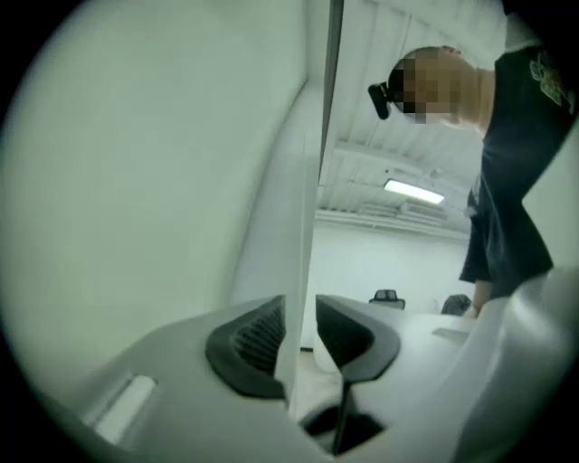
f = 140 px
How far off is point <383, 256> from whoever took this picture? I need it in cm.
236.4 cm

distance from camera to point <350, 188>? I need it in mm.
2121 mm

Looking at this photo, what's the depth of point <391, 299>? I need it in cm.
146.1 cm

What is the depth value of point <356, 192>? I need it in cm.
216.6 cm

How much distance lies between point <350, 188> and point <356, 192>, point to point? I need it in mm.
148 mm

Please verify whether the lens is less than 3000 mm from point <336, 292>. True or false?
true

